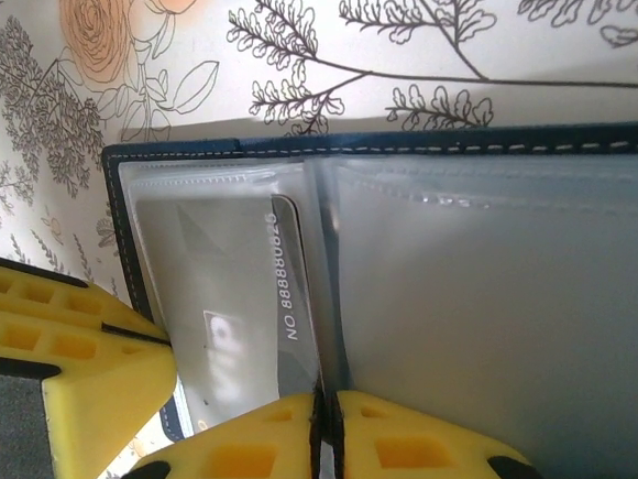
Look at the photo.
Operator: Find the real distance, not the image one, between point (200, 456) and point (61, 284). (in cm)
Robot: Best guess: 9.0 cm.
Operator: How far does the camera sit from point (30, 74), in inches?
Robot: Roughly 6.2 in from the viewpoint.
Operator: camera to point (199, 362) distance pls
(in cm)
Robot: Its depth is about 11.9 cm.
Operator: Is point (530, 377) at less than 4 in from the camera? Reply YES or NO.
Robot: YES
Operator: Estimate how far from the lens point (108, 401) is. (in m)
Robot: Approximately 0.104 m.
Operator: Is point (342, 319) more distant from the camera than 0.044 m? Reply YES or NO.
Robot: YES
